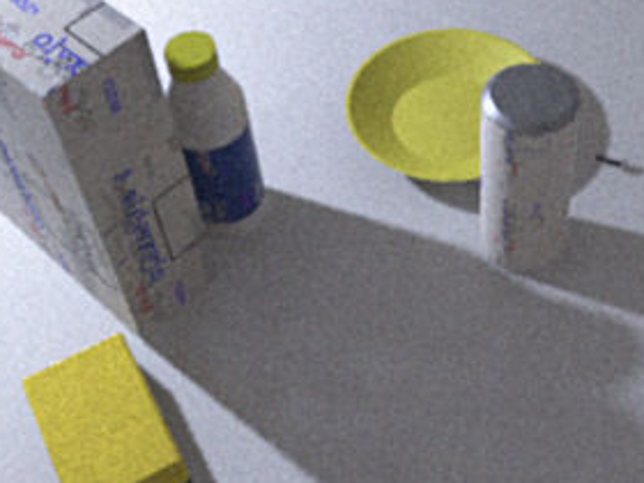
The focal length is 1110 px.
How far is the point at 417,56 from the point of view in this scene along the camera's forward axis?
30.83 inches

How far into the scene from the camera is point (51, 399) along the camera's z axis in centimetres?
63.1

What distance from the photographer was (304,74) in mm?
803

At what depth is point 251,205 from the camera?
2.319ft

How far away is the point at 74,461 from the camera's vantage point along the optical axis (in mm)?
607

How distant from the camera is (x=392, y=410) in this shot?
2.093ft

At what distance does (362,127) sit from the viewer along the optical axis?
742mm

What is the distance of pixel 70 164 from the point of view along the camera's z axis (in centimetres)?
55.0

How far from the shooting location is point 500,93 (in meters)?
0.592
